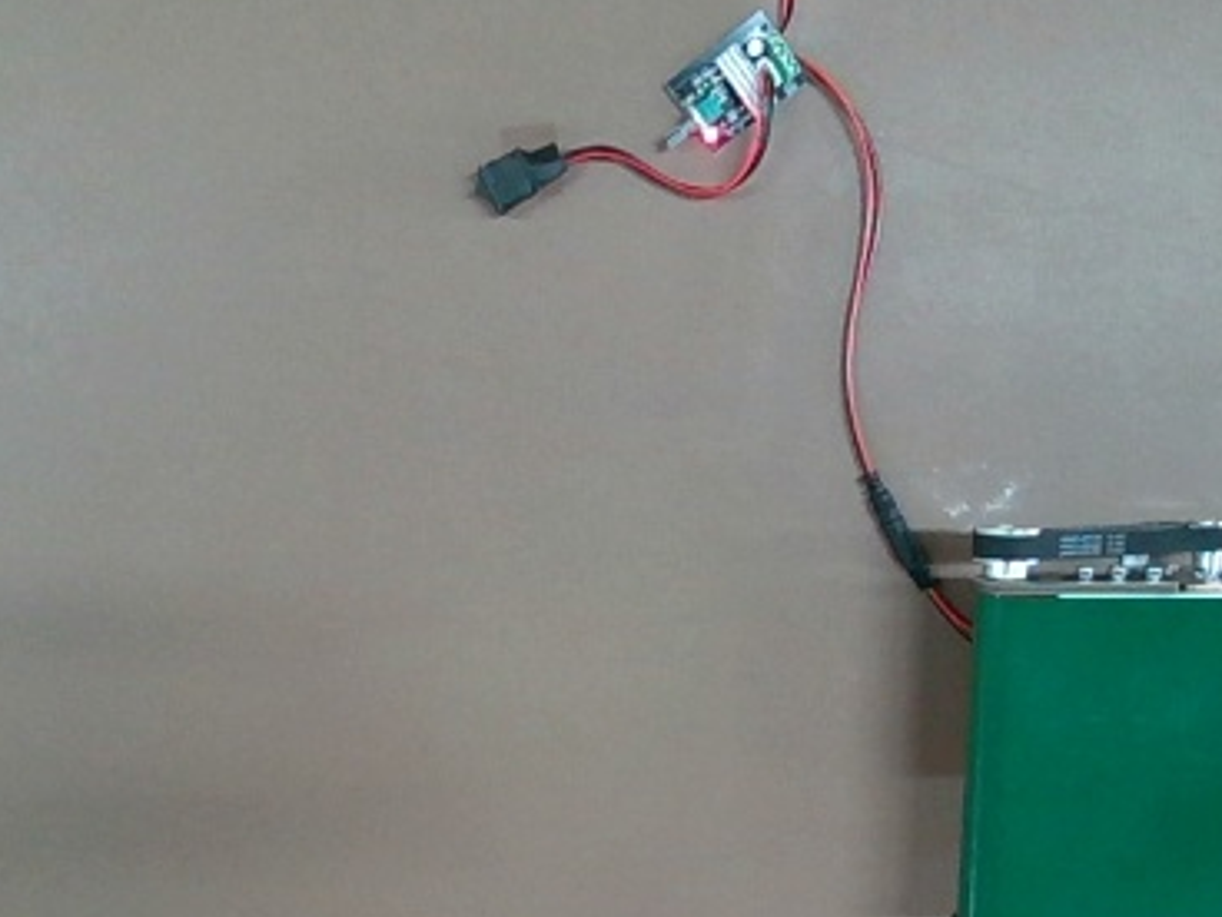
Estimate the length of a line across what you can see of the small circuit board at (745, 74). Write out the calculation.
Physical size ≈ 5.7 cm
Edges: (675, 129), (785, 44)
Size in pixels = √((785 - 675)² + (129 - 44)²) = 139 px
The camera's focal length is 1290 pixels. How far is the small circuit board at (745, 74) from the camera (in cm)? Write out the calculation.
Depth = focal length · physical size / size in pixels = 1290 · 5.7 / 139 = 52.9 cm
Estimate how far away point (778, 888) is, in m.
0.628
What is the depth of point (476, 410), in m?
0.582
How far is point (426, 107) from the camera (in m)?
0.556
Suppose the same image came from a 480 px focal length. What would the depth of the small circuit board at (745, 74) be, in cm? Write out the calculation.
Depth = focal length · physical size / size in pixels = 480 · 5.7 / 139 = 19.7 cm
